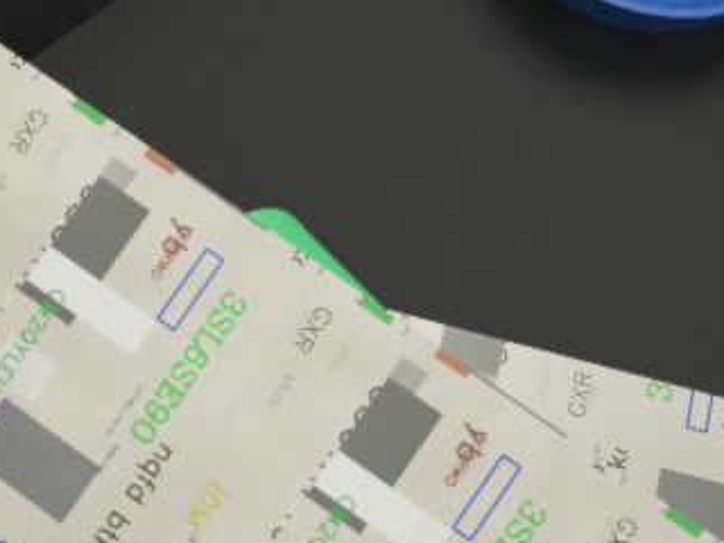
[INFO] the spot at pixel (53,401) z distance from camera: 40.4 cm
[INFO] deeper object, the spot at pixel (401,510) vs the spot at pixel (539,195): the spot at pixel (539,195)
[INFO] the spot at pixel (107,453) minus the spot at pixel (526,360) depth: -11.3 cm
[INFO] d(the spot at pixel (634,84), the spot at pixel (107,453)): 26.3 cm
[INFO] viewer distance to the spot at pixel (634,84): 56.3 cm
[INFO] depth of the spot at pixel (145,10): 55.0 cm
